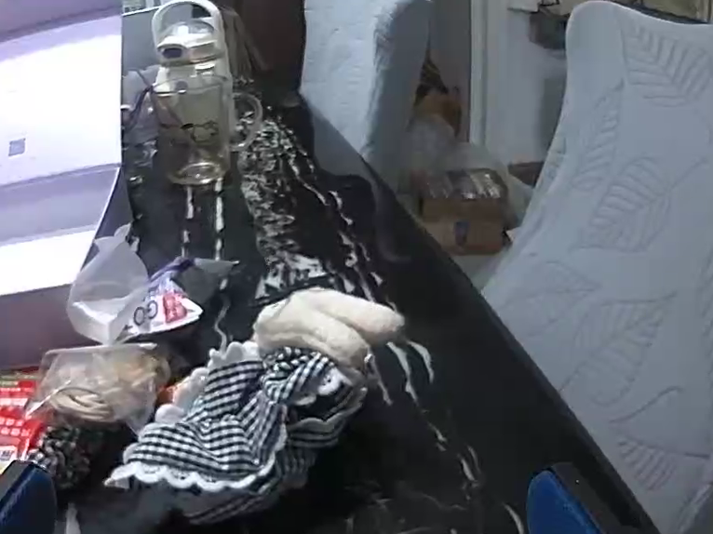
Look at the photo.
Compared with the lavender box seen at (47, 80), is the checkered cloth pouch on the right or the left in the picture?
right
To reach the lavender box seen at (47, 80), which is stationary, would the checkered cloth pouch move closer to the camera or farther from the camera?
farther
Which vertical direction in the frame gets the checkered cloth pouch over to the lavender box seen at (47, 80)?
up
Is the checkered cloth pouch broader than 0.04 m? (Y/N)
Y
